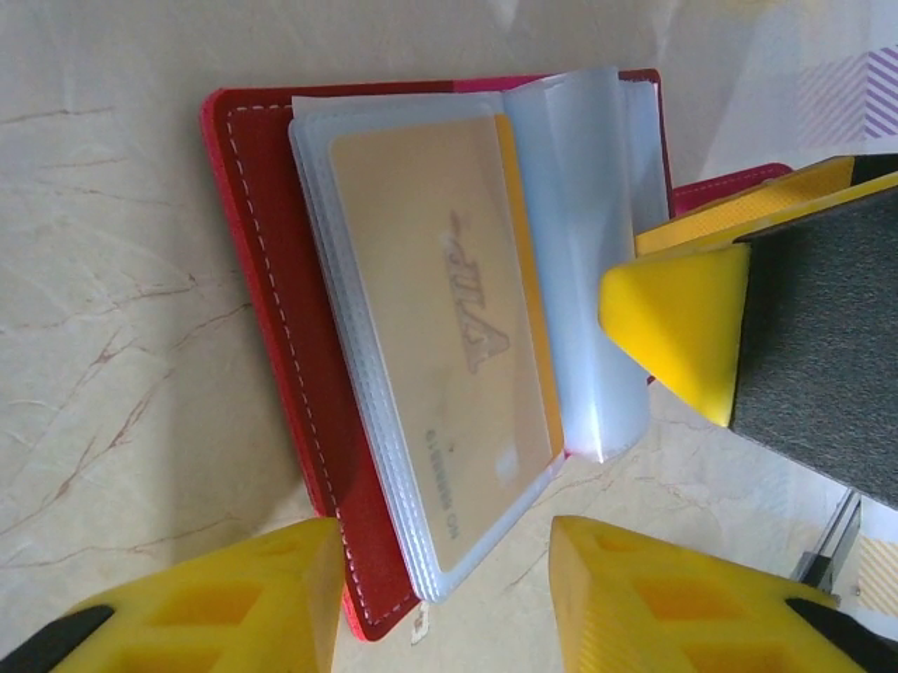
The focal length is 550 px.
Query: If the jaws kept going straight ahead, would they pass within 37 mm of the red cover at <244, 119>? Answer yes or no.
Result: no
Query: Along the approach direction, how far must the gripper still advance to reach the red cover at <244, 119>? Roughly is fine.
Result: 2 cm
